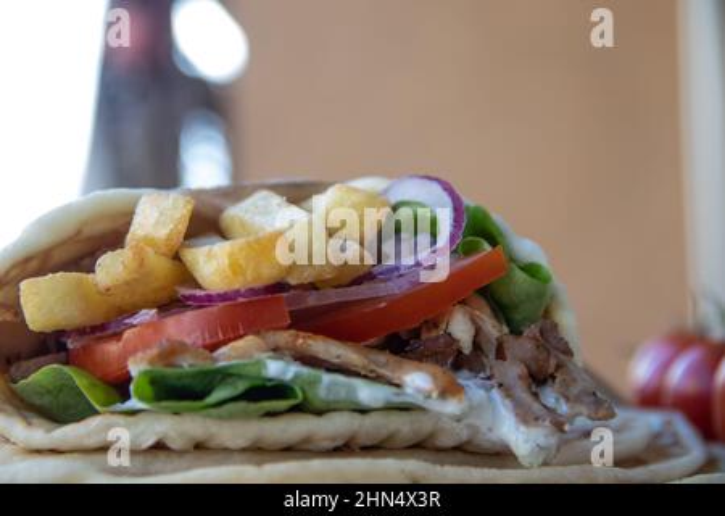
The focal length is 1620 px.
So how long's the tomato slice near x=181, y=329? Answer: around 62 mm
From the camera, how far is the tomato slice near x=181, y=329? Answer: around 456 mm
